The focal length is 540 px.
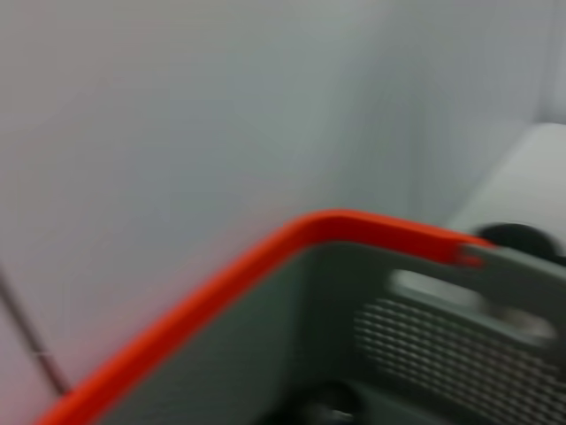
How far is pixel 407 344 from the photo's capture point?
434 mm

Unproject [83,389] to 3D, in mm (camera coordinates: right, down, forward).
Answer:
(-109, 98, 307)

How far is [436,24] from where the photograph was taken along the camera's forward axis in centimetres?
49.9

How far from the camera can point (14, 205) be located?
0.259m

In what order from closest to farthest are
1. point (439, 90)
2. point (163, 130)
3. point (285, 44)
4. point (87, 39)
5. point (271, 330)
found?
point (87, 39)
point (163, 130)
point (285, 44)
point (271, 330)
point (439, 90)

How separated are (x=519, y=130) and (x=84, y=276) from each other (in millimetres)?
675

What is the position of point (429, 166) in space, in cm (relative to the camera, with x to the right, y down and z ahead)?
(16.5, -5.4, 58.7)

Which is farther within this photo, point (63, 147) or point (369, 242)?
point (369, 242)

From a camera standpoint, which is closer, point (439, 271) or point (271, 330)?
point (439, 271)

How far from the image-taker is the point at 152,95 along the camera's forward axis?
0.294 metres

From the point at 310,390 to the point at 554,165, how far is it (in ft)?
1.661

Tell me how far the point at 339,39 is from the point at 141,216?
0.654 feet

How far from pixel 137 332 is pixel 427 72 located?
35.8 centimetres

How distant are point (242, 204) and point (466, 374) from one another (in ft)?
0.698

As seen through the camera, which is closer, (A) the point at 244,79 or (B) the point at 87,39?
(B) the point at 87,39

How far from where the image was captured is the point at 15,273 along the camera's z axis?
271 mm

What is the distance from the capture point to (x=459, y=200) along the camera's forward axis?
0.684 metres

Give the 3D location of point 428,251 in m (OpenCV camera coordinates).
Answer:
(0.104, 0.025, 0.373)

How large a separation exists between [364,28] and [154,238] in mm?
232

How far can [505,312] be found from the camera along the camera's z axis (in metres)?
0.399

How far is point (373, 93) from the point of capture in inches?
18.06

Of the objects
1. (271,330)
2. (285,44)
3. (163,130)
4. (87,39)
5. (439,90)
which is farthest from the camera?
(439,90)

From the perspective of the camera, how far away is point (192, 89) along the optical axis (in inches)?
12.34
